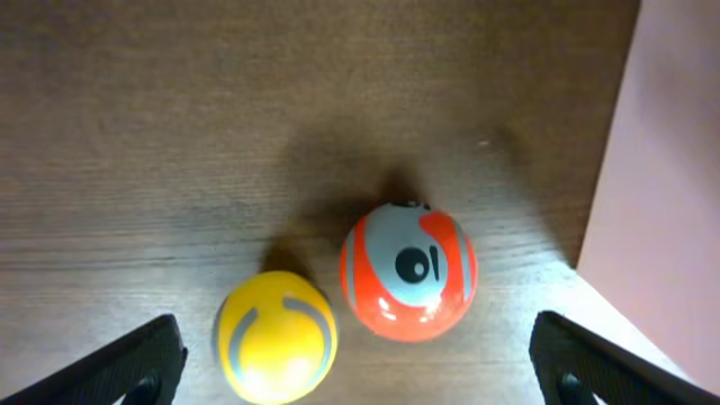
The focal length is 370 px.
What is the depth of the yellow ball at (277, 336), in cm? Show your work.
Physical size ≈ 5.3 cm
Edges: (218, 356), (333, 318)
Apparent size = sqrt((333 - 218)^2 + (356 - 318)^2) = 121 px
Depth = focal length * physical size / apparent size = 370 * 5.3 / 121 = 16.2 cm
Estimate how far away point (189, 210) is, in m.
0.194
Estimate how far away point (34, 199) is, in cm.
19.5
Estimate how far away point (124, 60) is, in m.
0.172
